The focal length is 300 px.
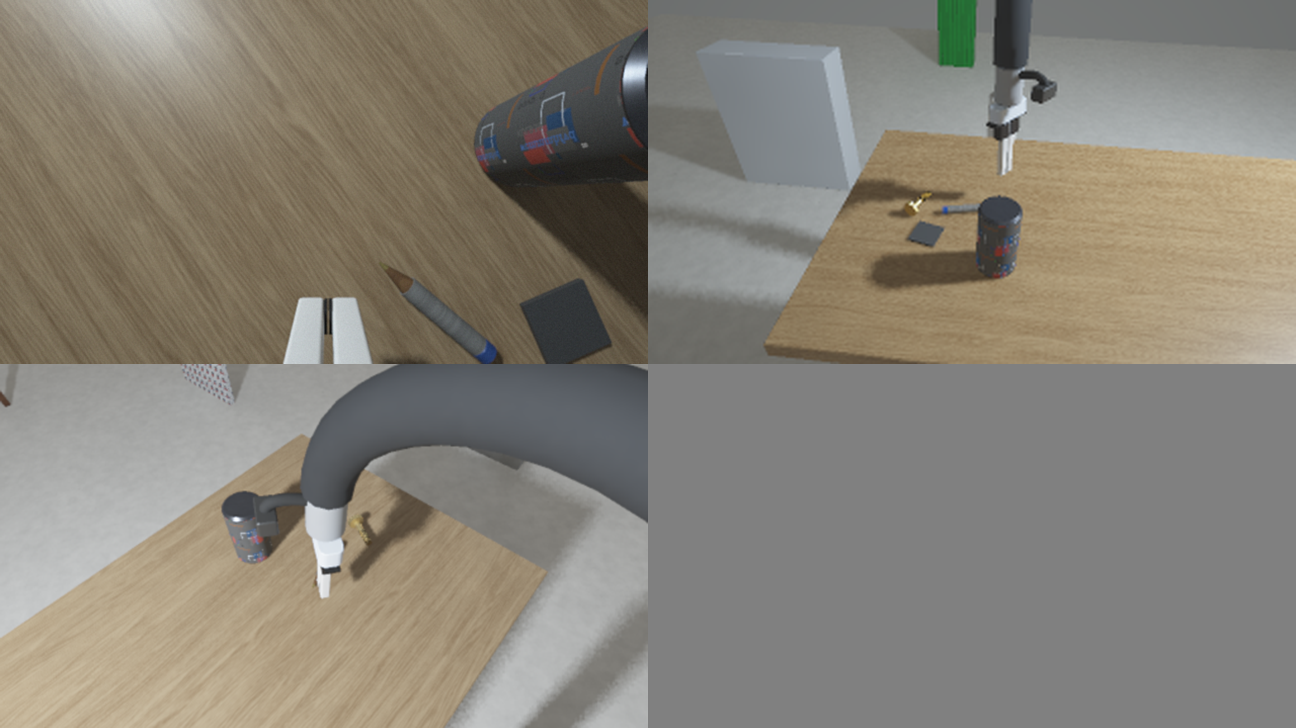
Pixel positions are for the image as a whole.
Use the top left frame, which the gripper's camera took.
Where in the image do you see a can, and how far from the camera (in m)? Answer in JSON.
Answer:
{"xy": [575, 124], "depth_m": 0.139}

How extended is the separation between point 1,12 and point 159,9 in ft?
0.405

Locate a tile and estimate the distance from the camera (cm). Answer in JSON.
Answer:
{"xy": [565, 323], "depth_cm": 22.2}

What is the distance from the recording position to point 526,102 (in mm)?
176

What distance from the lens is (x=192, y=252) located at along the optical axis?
0.228m

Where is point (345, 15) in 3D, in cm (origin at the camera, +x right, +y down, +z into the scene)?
(1.7, -13.2, 23.9)

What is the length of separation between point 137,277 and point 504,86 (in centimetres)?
31.7

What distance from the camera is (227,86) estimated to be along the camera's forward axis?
23.5 cm

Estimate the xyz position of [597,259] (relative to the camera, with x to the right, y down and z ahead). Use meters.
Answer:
(0.207, 0.059, 0.229)

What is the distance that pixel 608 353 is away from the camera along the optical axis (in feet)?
0.740

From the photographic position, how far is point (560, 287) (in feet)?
0.741

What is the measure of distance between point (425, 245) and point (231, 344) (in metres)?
0.163

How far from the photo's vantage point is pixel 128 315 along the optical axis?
0.226m

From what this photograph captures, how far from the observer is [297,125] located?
0.234 meters

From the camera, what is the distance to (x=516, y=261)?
0.751 ft

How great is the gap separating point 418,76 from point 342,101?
62 millimetres

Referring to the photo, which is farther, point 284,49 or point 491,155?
point 284,49

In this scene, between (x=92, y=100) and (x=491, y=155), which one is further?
(x=92, y=100)

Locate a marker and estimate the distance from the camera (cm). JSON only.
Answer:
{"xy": [442, 315], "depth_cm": 21.1}
